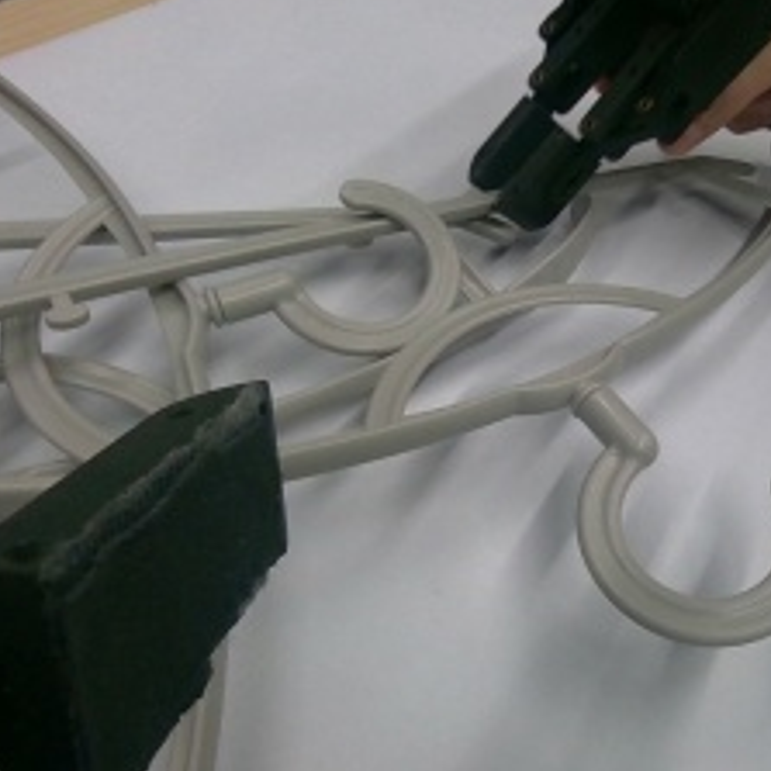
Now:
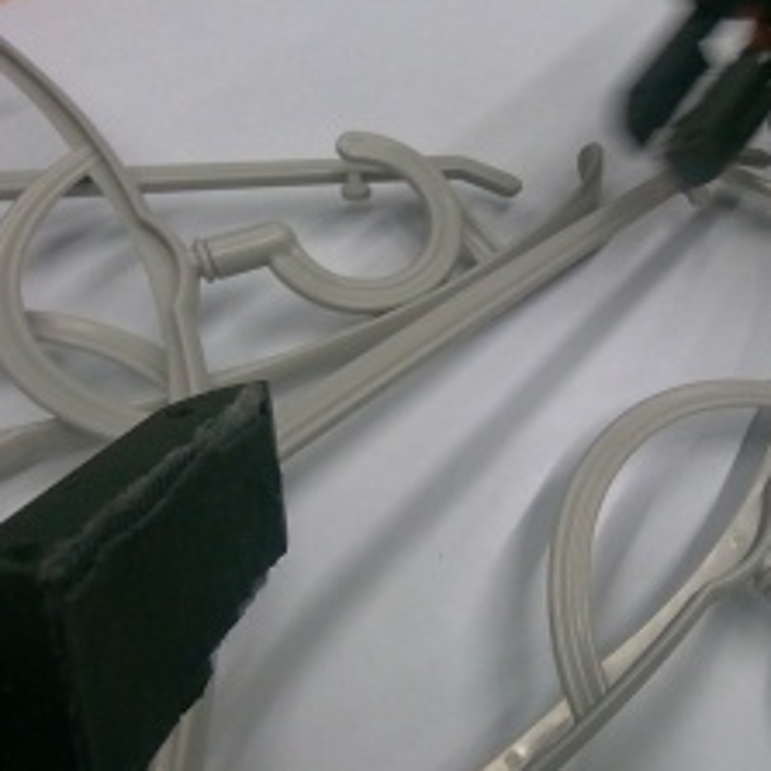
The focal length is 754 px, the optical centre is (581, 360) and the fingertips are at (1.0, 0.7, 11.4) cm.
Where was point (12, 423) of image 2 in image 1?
[29, 462]
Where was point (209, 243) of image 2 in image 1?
[218, 290]
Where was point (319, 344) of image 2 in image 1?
[325, 385]
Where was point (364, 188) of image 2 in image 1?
[366, 235]
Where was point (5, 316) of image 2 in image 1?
[24, 360]
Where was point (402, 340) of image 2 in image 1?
[404, 376]
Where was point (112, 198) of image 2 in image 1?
[126, 246]
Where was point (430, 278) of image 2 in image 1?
[429, 320]
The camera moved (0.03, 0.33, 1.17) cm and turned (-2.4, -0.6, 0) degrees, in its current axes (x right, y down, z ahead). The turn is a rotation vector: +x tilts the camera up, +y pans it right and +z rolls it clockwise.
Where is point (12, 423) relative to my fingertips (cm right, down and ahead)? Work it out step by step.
Match in image 1: (29, 462)
Lens distortion: small
Corrected for the turn = (29, 462) rotated by (2.4, 0.6, 0) degrees = (44, 429)
Parallax in x = 44 - 12 = 32 px
Pixels from centre = 44 - 581 = -537 px
Depth = (focal length × move right - pixels from centre × move ahead) / parallax = (754 × 0.03 - (-537) × 1.17) / 32 = (22.62 - (-628.29)) / 32 = 650.91 / 32 = 20.3 cm
Right of the camera ≈ -15.5 cm
Down from the camera ≈ 1.7 cm
Offset = (right, down, depth) - fingertips = (-15.5, 1.7, 20.3) - (1.0, 0.7, 11.4) = (-16.5, 1.0, 8.9) cm
Would the fingertips close on that exact spot? no
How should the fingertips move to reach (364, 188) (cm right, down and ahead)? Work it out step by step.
Match in image 1: (366, 235)
Lens distortion: small
Corrected for the turn = (366, 235) rotated by (2.4, 0.6, 0) degrees = (373, 203)
Parallax in y = 203 - 188 = 15 px
Pixels from centre = 203 - 360 = -157 px
Depth = (focal length × move down - pixels from centre × move ahead) / parallax = (754 × 0.33 - (-157) × 1.17) / 15 = (248.82 - (-183.69)) / 15 = 432.51 / 15 = 28.8 cm
Right of the camera = (x - centre x) × depth / focal length = (364 - 581) × 28.8 / 754 = -8.3 cm
Down from the camera = (y - centre y) × depth / focal length = (188 - 360) × 28.8 / 754 = -6.6 cm
Offset = (right, down, depth) - fingertips = (-8.3, -6.6, 28.8) - (1.0, 0.7, 11.4) = (-9.3, -7.3, 17.4) cm
Would the fingertips close on that exact spot? no
